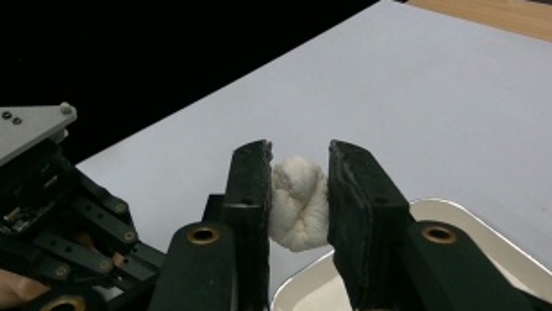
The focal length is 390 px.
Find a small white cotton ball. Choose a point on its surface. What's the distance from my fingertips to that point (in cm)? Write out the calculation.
Where the fingertips would meet: pixel (296, 170), depth ~ 11.2 cm
Small white cotton ball: pixel (299, 215), depth ~ 8.9 cm
Forward = object depth - fingertip depth = 8.9 - 11.2 = -2.3 cm
Right of the fingertips ~ -0.1 cm
Down from the fingertips ~ 0.9 cm
Total distance = sqrt(forward**2 + right**2 + down**2) = sqrt((-2.3)**2 + (-0.1)**2 + 0.9**2) = 2.5 cm
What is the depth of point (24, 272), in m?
0.212
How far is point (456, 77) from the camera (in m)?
0.385
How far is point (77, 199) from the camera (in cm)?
24.3
